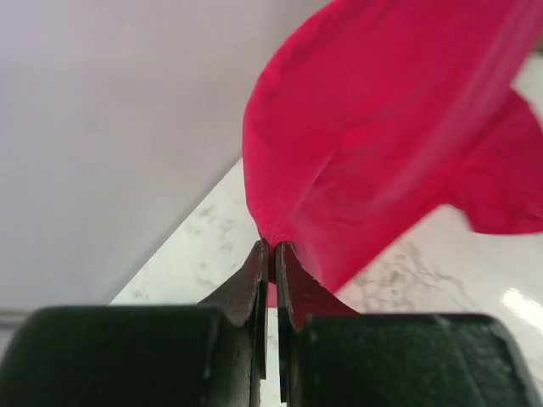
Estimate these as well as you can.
Prompt: Compare the depth of pixel (214, 283) and pixel (190, 51). Which is farther?
Response: Pixel (214, 283).

Prompt: What is the distance between pixel (214, 283) and pixel (190, 51), measured point to point? Roughly is fine. Say it as you would aloud.
Response: Forty-two centimetres.

Prompt: Let me know whether pixel (243, 13) is farther from the camera than 70 centimetres.
Response: No.

Prompt: Please report the distance between the lens and pixel (293, 309). Roughly is fine. Say it as you would aloud.
Response: Seven centimetres.

Prompt: Depth estimate for pixel (235, 248), please. Roughly is fine. Say it as you would aloud.
Response: Sixty-six centimetres.

Prompt: Report the depth value at pixel (228, 174). Roughly is fine. Say it as you would aloud.
Response: Seventy-four centimetres.

Prompt: Is pixel (342, 294) more distant from the camera than 39 centimetres?
Response: Yes.

